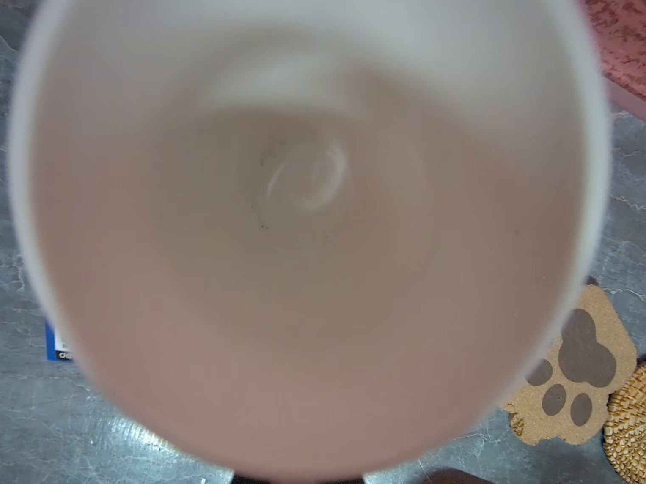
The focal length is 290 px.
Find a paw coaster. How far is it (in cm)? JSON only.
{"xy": [556, 406], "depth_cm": 22.6}
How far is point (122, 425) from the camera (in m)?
0.196
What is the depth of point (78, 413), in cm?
19.2
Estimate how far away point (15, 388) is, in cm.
18.7
